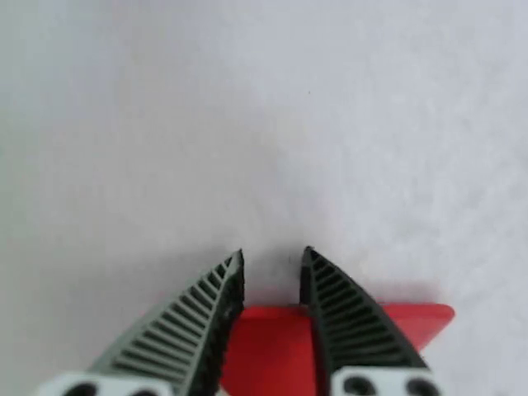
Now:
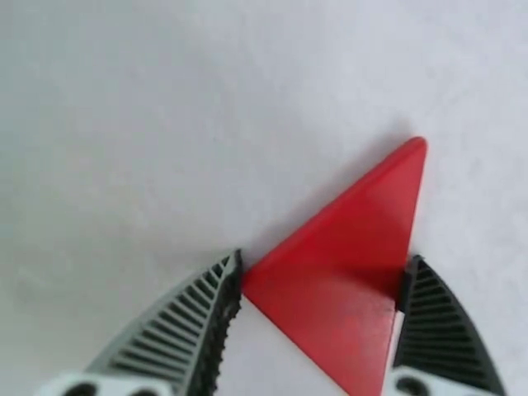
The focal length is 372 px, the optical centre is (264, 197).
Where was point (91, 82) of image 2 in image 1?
out of view
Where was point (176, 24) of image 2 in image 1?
out of view
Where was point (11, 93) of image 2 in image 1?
out of view
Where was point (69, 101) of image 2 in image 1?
out of view
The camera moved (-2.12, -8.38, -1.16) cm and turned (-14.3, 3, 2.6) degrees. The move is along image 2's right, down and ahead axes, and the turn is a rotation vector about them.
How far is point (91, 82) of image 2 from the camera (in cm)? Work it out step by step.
In image 1: out of view, so can't triangulate
Depth ≈ 9.9 cm
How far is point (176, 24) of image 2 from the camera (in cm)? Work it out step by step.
In image 1: out of view, so can't triangulate
Depth ≈ 9.5 cm
